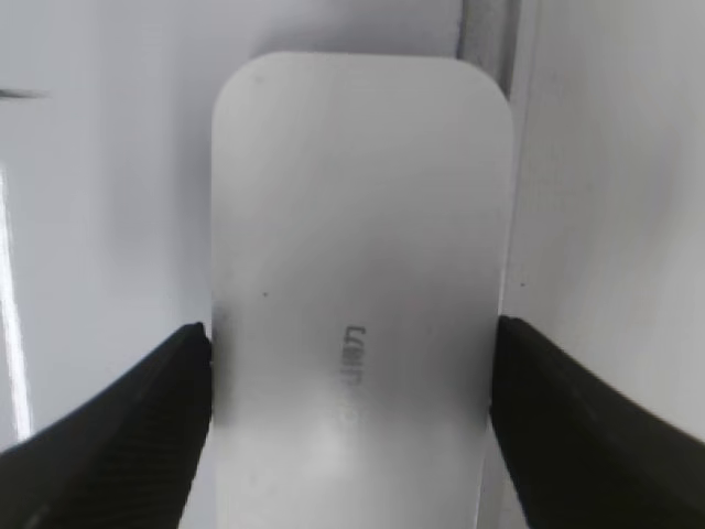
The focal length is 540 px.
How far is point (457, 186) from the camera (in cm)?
10.5
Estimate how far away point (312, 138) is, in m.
0.103
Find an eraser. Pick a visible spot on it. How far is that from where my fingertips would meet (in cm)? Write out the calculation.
Where the fingertips would meet: pixel (349, 357), depth: about 12.1 cm
Eraser: pixel (358, 287), depth: about 10.6 cm
Ahead = object depth - fingertip depth = 10.6 - 12.1 = -1.5 cm
Right of the fingertips: about 0.2 cm
Down from the fingertips: about -1.7 cm
Distance = sqrt(ahead^2 + right^2 + down^2) = sqrt((-1.5)^2 + 0.2^2 + (-1.7)^2) = 2.3 cm
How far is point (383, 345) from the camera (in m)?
0.108
